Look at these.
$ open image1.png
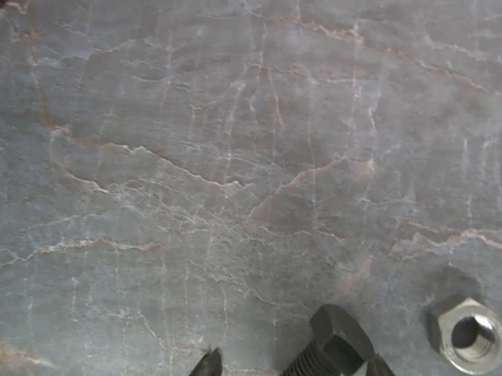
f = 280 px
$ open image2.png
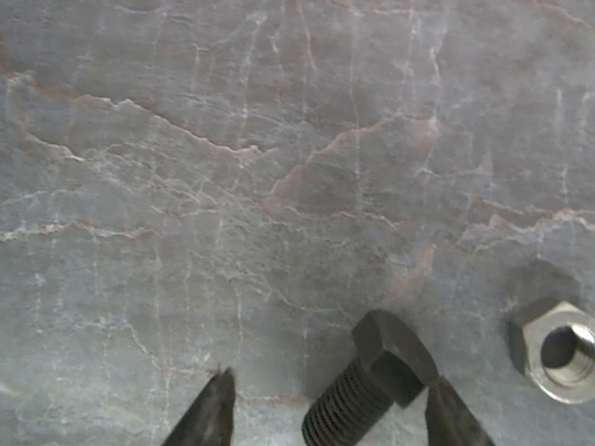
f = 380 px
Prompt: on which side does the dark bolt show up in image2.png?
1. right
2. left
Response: 1. right

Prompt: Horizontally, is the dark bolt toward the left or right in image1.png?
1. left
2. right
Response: 2. right

